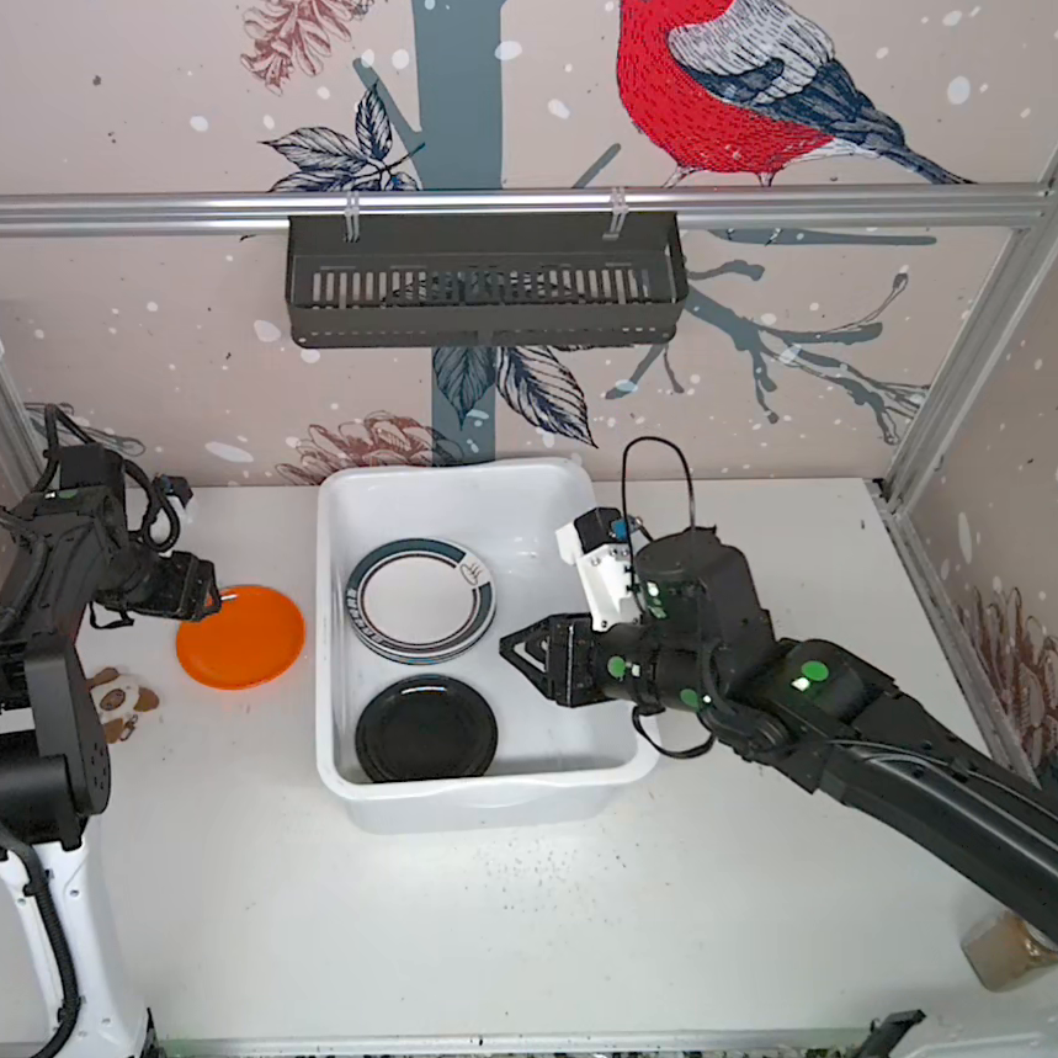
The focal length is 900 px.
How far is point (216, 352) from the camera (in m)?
1.12
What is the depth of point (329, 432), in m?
1.22
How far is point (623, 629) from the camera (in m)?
0.66
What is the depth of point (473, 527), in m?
1.08
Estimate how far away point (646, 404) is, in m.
1.18
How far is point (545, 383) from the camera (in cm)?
117.1
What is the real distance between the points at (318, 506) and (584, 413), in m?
0.40
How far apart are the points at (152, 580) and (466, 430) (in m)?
0.50
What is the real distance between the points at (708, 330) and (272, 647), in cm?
65.7
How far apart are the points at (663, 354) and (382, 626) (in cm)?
49.0
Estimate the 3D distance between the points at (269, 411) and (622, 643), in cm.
69.1
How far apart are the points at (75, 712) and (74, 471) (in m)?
0.33
